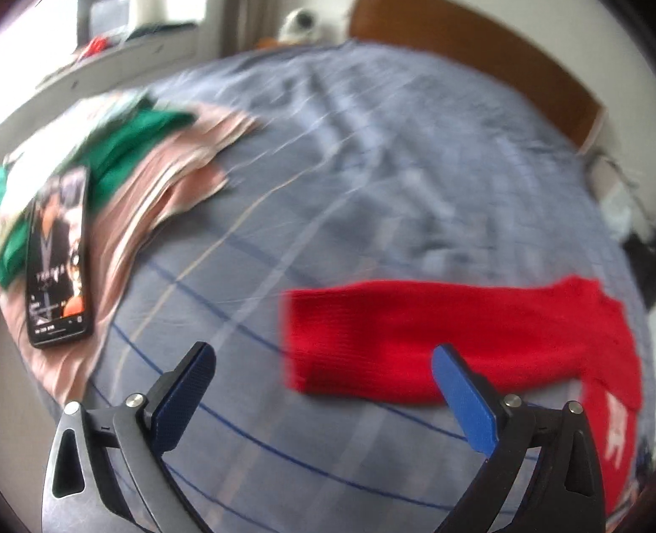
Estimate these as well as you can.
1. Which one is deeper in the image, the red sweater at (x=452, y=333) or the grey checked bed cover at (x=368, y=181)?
The grey checked bed cover.
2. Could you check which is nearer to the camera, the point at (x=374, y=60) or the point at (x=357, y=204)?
The point at (x=357, y=204).
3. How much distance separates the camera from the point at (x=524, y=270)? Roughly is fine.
Approximately 24 centimeters.
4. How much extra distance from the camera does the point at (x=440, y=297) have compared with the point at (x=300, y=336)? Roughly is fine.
Approximately 4 centimeters.
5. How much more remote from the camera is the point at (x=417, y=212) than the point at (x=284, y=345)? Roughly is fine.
Approximately 10 centimeters.
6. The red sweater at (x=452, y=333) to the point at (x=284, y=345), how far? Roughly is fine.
Approximately 12 centimeters.
